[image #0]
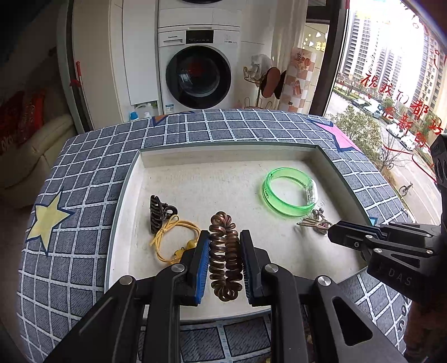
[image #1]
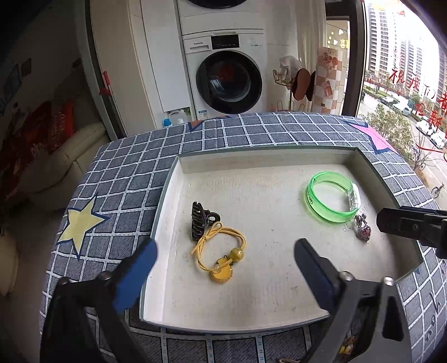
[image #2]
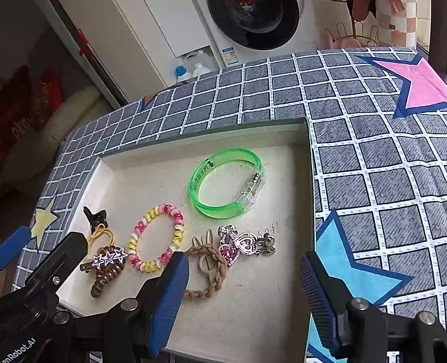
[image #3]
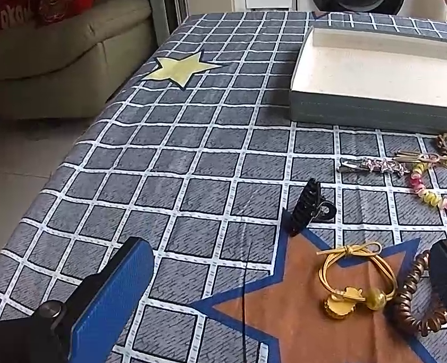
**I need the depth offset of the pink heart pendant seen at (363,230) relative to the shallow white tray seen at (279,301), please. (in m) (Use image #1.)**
Approx. 0.023 metres.

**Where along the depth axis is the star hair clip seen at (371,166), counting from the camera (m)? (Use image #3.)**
Approx. 0.254 metres.

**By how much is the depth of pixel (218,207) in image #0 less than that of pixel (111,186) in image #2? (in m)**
0.123 metres.

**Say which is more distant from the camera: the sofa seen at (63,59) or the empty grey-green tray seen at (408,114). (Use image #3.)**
The sofa.

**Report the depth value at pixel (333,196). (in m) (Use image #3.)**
Approx. 0.249 metres.

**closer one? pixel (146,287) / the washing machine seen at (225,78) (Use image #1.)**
Pixel (146,287).

